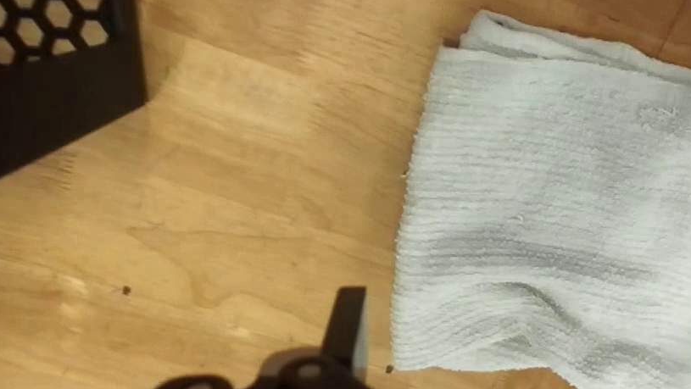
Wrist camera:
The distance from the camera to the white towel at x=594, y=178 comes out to 32.0 centimetres.
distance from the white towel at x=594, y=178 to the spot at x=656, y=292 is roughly 7.7 centimetres
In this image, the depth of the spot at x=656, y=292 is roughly 33.0 centimetres.
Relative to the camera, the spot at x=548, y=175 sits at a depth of 32.1 centimetres.
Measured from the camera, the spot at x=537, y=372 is 37.5 centimetres away.
